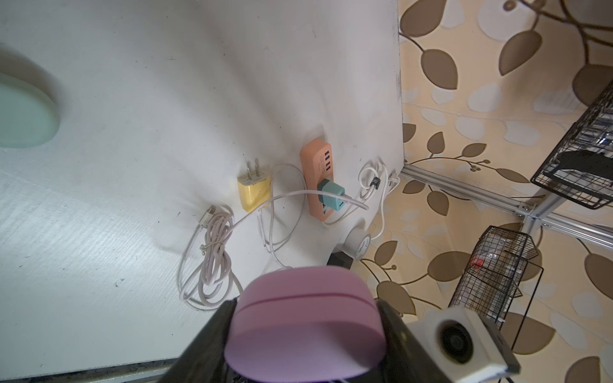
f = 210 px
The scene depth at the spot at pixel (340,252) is 25.4 in.
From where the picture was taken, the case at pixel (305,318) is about 2.8 in away.
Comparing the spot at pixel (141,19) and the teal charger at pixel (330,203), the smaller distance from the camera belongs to the spot at pixel (141,19).
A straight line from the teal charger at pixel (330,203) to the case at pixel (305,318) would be 12.4 in long.
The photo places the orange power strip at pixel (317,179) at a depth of 14.8 in.
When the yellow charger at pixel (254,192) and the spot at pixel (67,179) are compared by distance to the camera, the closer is the spot at pixel (67,179).
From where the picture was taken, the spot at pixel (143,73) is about 7.2 in away.
